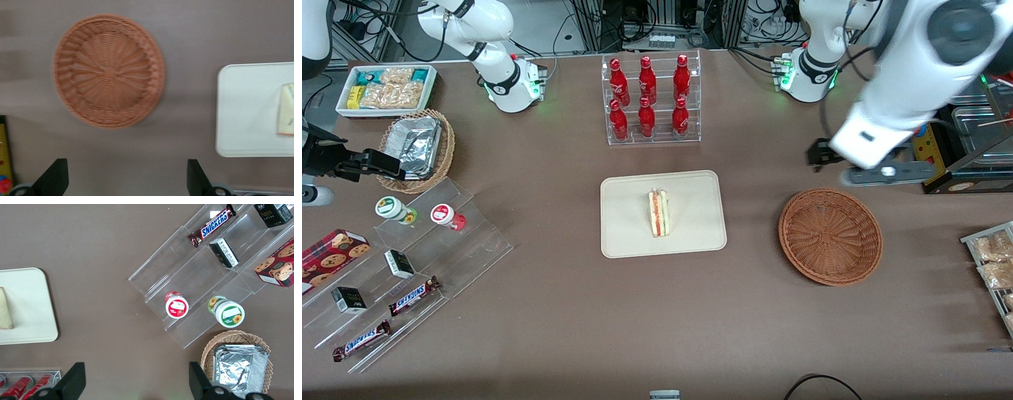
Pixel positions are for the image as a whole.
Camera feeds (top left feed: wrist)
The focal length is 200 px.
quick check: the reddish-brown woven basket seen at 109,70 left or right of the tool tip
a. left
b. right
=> a. left
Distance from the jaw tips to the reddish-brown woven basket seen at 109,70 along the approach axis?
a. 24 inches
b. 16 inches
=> b. 16 inches
